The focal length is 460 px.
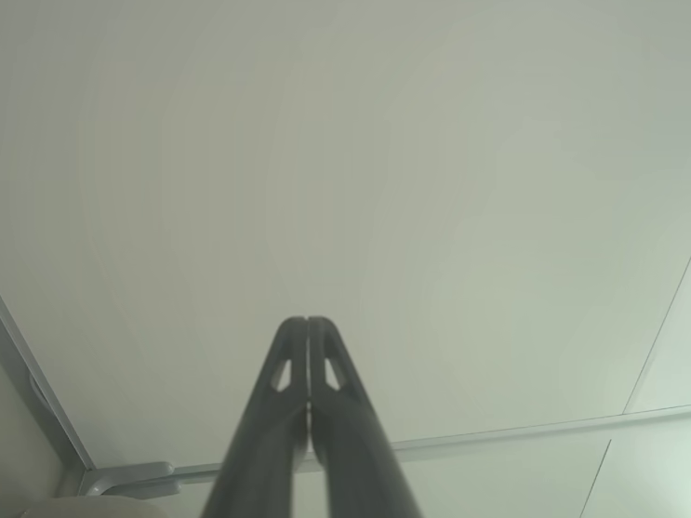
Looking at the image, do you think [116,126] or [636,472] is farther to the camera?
[636,472]

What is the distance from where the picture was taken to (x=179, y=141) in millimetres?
572

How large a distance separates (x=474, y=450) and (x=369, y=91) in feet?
2.450

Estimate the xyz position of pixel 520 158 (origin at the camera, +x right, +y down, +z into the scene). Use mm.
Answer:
(237, -137, 639)

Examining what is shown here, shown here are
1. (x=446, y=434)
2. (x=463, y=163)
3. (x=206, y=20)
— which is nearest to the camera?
(x=206, y=20)

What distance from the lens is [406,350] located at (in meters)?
0.815

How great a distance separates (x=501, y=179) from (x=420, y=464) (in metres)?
0.615

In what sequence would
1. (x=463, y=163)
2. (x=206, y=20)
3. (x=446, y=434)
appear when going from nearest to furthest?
1. (x=206, y=20)
2. (x=463, y=163)
3. (x=446, y=434)

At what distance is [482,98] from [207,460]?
84.2cm

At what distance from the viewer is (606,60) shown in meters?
0.582

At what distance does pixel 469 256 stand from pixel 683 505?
3.138 feet

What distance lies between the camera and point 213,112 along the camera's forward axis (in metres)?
0.558

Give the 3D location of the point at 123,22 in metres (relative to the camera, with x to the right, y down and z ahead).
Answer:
(-0.251, -0.267, 0.494)

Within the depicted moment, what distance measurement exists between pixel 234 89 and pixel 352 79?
0.143 meters

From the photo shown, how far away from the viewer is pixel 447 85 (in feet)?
1.886

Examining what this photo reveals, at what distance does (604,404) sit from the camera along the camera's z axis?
3.092 feet

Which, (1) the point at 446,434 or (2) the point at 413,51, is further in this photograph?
(1) the point at 446,434

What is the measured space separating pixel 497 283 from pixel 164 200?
1.728 feet

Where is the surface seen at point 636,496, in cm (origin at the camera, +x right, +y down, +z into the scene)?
(67.5, 55.2, 107.2)

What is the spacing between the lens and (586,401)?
0.930 metres

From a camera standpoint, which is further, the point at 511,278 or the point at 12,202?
the point at 511,278

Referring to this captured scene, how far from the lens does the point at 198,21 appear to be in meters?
0.503

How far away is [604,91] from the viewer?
603 mm
